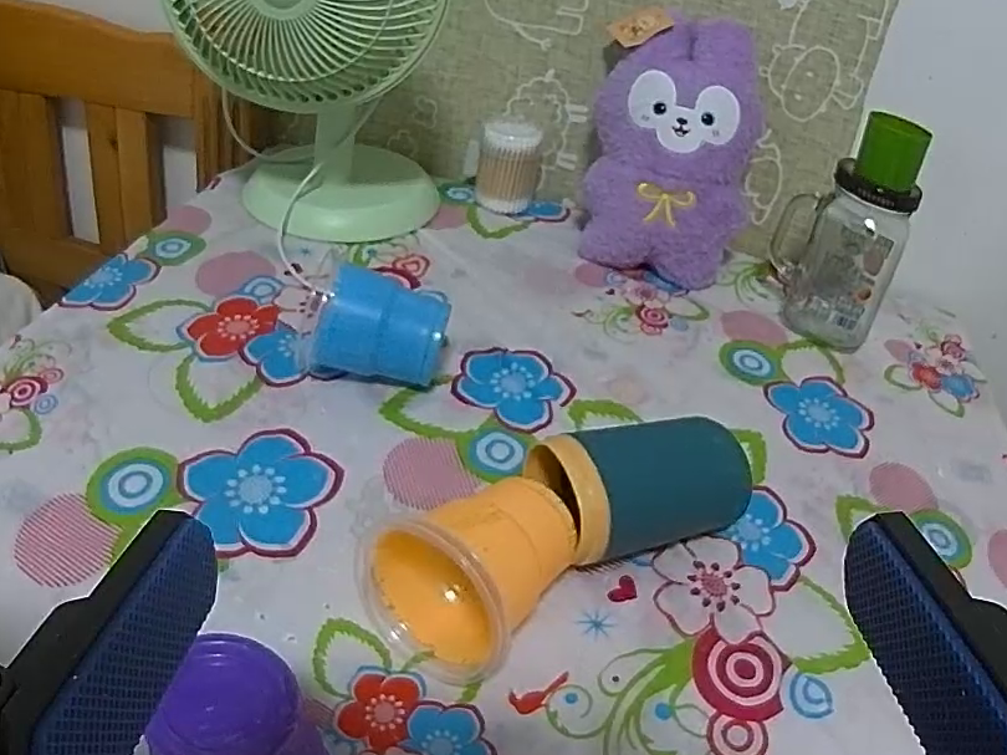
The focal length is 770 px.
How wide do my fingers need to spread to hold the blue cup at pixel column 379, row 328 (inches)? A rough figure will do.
around 3 inches
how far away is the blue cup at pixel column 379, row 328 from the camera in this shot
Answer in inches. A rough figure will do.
around 17 inches
